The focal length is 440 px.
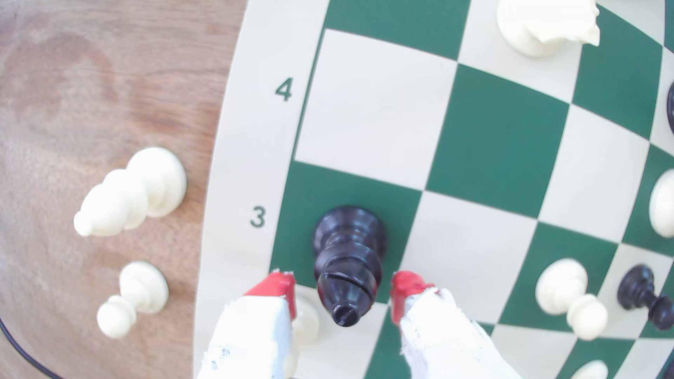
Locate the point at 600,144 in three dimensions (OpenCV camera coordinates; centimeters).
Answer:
(7.7, -1.7, 11.4)

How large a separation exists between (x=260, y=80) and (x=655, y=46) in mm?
132

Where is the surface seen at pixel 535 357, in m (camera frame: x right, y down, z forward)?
(0.066, 0.058, 0.134)

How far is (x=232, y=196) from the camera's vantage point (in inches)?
4.75

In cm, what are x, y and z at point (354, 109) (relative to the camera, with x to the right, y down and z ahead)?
(0.0, -2.4, 11.4)

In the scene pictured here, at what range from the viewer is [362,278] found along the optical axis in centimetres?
10.1

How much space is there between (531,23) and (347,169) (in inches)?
2.52

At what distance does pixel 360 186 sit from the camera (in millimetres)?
119

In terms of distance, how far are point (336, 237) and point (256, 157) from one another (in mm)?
32

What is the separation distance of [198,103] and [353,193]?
0.169 feet

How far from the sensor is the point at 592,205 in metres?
0.12

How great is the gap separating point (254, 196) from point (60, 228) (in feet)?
0.27

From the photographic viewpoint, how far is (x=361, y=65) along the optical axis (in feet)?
0.36

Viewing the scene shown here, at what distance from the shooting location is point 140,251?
127 mm

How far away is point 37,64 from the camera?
0.356 feet

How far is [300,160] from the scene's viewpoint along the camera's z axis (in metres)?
0.12

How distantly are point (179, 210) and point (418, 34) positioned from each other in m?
0.09

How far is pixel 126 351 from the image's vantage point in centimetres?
14.0
